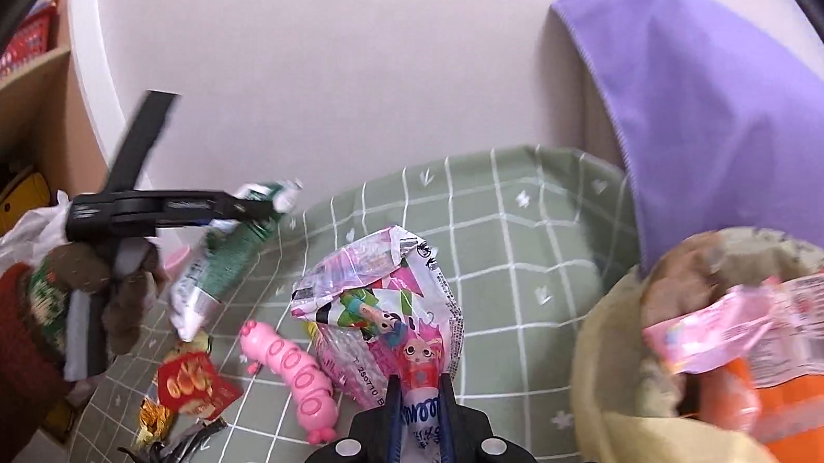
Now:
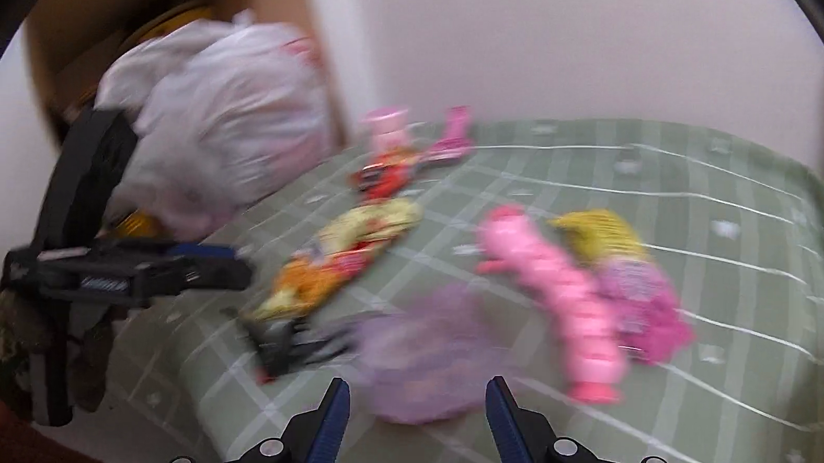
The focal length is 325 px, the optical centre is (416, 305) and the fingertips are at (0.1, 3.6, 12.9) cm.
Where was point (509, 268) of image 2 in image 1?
[263, 365]
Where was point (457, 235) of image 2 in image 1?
[238, 348]
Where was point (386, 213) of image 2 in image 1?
[190, 348]
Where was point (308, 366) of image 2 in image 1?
out of view
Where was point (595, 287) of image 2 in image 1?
[311, 361]
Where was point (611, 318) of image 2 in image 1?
[324, 380]
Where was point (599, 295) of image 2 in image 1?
[316, 365]
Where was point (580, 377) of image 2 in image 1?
[306, 428]
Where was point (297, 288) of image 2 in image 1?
[151, 422]
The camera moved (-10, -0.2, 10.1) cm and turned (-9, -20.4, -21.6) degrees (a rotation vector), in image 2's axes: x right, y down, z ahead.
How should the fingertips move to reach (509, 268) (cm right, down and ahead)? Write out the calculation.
Match in image 1: (263, 365)
Lens distortion: too large to triangulate
Depth by eye ≈ 20.1 cm
Right of the camera ≈ 6.0 cm
Down from the camera ≈ -2.4 cm
Offset = (right, down, depth) - fingertips = (6.0, -2.4, 20.1) - (0.1, 3.6, 12.9) = (5.9, -6.0, 7.2) cm
Between the fingers? no
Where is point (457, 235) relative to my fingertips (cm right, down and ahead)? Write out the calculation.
Match in image 1: (238, 348)
Lens distortion: too large to triangulate
Depth by eye ≈ 25.0 cm
Right of the camera = (x - centre x) · depth / focal length = (457 - 416) · 25.0 / 325 = 3.2 cm
Down from the camera = (y - centre y) · depth / focal length = (235 - 305) · 25.0 / 325 = -5.4 cm
Offset = (right, down, depth) - fingertips = (3.2, -5.4, 25.0) - (0.1, 3.6, 12.9) = (3.1, -9.0, 12.1) cm
Between the fingers? no
